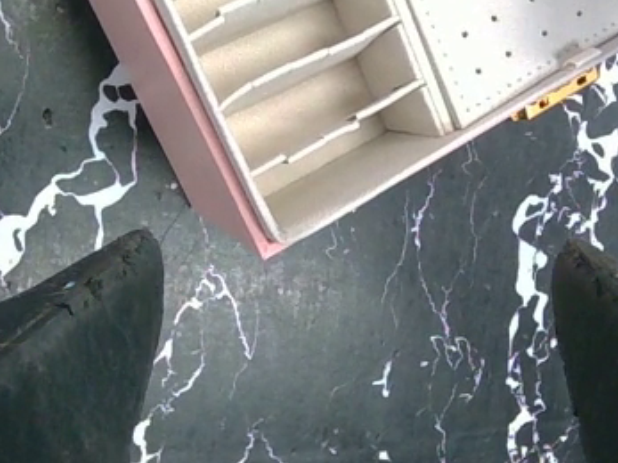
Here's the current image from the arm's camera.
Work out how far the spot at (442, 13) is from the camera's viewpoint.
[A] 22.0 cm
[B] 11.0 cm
A
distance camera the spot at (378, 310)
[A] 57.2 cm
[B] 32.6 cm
B
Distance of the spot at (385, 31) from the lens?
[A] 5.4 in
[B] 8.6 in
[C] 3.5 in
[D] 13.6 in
B
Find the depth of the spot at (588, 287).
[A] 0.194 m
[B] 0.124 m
B
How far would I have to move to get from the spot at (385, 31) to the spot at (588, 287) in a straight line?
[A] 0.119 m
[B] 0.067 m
A
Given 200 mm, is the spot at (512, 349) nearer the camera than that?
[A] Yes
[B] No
B
